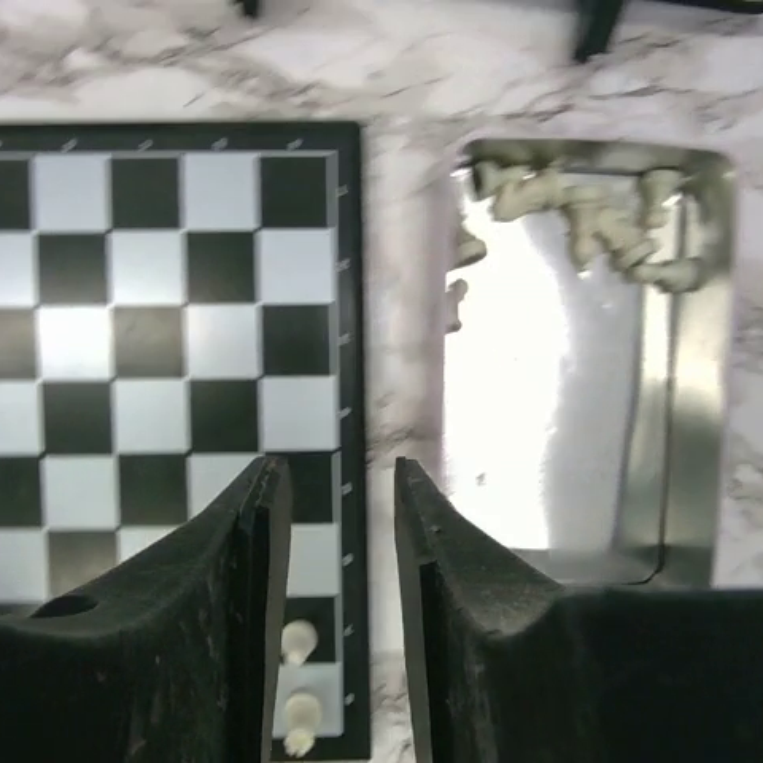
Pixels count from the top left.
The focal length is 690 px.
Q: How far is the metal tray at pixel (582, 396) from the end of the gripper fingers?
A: 19.9 cm.
